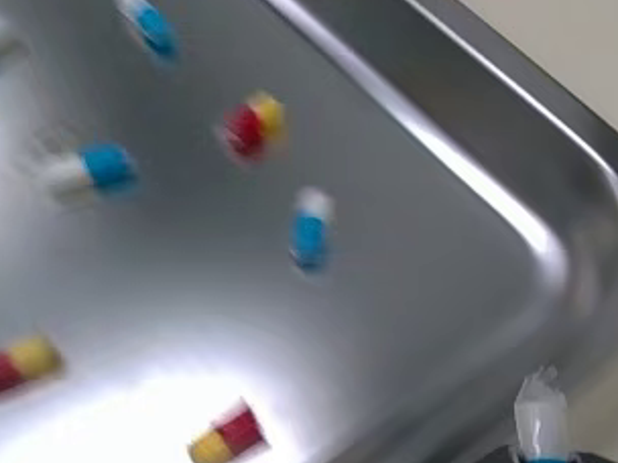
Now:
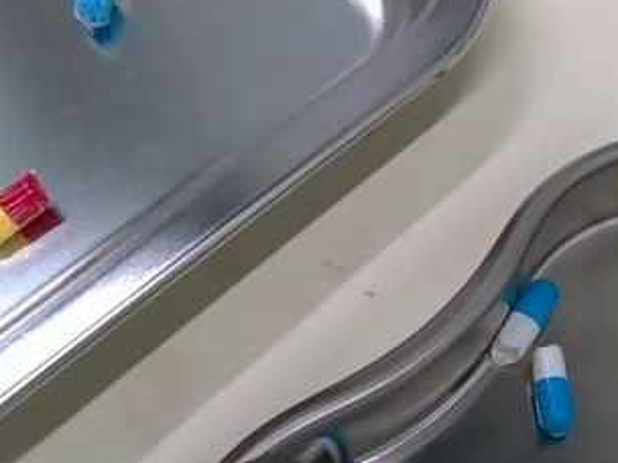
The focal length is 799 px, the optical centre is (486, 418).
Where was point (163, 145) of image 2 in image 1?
[360, 380]
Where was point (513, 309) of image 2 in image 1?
out of view
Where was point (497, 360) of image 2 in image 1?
out of view
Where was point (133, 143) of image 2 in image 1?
[333, 376]
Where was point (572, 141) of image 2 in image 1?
out of view
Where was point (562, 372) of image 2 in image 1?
out of view
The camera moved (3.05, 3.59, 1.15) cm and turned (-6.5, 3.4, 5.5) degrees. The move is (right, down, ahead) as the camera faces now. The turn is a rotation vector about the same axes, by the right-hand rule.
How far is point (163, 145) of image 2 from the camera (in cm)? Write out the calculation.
In image 1: (360, 380)
Lens distortion: small
Without the rotation = (360, 380) rotated by (6.5, -3.4, -5.5) degrees = (302, 302)
Shift in y = 302 - 145 = 157 px
Pixels from centre = 302 - 418 = -116 px
Depth = (focal length × move down - pixels from centre × move ahead) / shift = (799 × 3.59 - (-116) × 1.15) / 157 = (2868.41 - (-133.4)) / 157 = 3001.81 / 157 = 19.1 cm
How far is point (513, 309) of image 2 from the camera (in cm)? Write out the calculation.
In image 1: out of view, so can't triangulate
Estimated depth ≈ 16.6 cm
